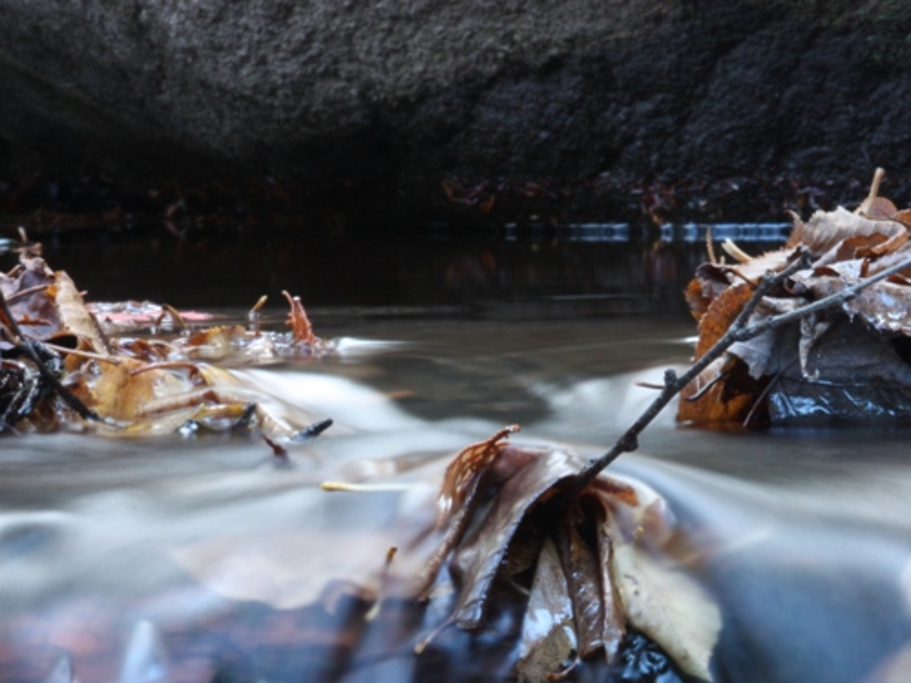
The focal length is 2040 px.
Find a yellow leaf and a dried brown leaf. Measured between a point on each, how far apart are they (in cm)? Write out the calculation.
Yellow leaf: at (665, 603), depth ≈ 98.2 cm
Dried brown leaf: at (504, 525), depth ≈ 100.1 cm
Gap across the image ≈ 8.7 cm
Depth gap = 100.1 - 98.2 = 1.9 cm
Straight-line distance = √(gap across the image² + depth gap²) = √(8.7² + 1.9²) = 8.9 cm
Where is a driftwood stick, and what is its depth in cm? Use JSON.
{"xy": [846, 294], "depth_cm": 105.1}
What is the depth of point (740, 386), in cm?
144.2
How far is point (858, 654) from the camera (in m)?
0.995
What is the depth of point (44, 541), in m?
1.078
